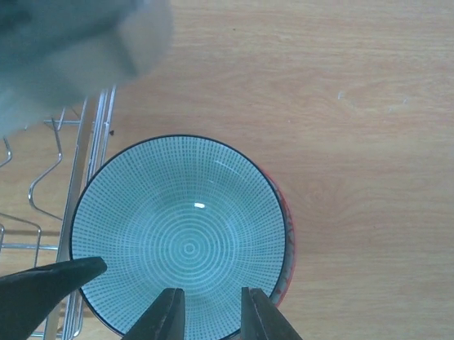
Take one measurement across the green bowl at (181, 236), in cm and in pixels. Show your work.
Real size ~ 11.7 cm
Opposite edges: (75, 211), (293, 272)
Size in the image = sqrt((293 - 75)**2 + (272 - 211)**2) = 226 px
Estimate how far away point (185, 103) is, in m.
0.318
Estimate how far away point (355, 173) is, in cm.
29.9
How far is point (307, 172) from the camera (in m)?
0.298
